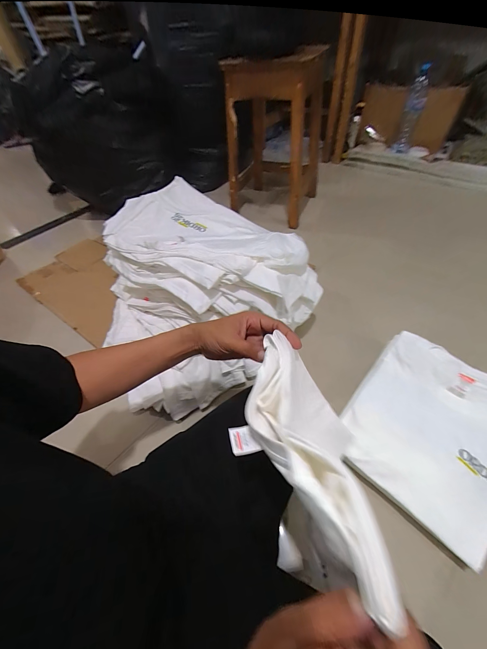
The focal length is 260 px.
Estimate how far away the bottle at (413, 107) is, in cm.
121.7
